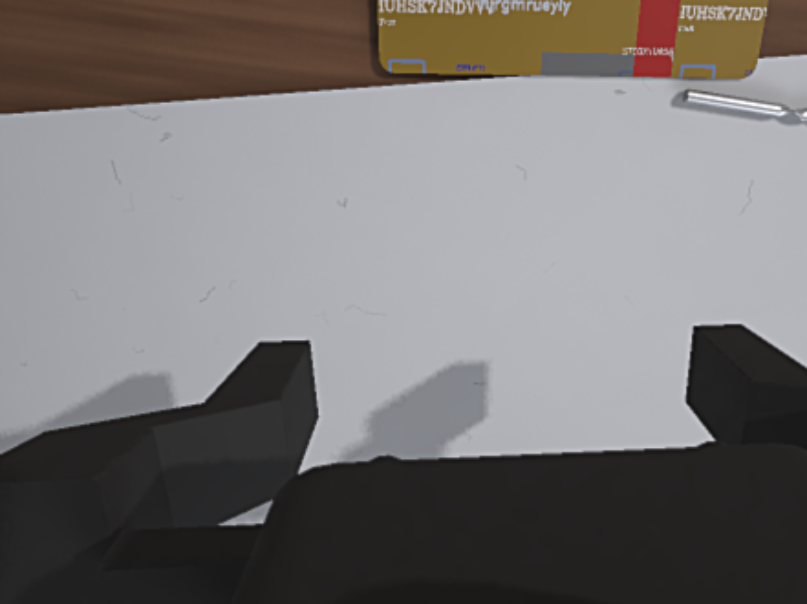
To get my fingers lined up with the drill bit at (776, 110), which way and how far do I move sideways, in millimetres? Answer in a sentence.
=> The side offset from the fingertips to the drill bit at (776, 110) works out to 67 mm right.
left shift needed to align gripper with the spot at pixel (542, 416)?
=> No.
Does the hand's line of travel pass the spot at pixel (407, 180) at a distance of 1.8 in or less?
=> Yes.
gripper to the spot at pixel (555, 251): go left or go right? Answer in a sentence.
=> Relative to my fingers, the spot at pixel (555, 251) is on my right.
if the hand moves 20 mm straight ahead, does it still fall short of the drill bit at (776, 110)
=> Yes.
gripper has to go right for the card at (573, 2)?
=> Yes.
